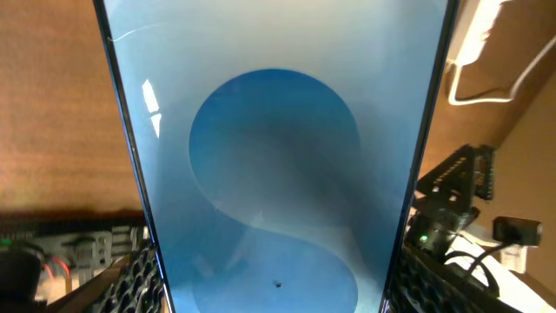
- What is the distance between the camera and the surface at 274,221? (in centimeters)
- approx. 8.2 centimeters
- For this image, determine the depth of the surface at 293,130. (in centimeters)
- approx. 7.2 centimeters
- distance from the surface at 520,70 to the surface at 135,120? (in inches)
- approx. 32.8 inches
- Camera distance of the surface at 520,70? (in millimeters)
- approx. 633 millimeters
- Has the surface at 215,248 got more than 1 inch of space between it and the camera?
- yes
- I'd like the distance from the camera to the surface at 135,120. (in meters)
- approx. 0.071 meters
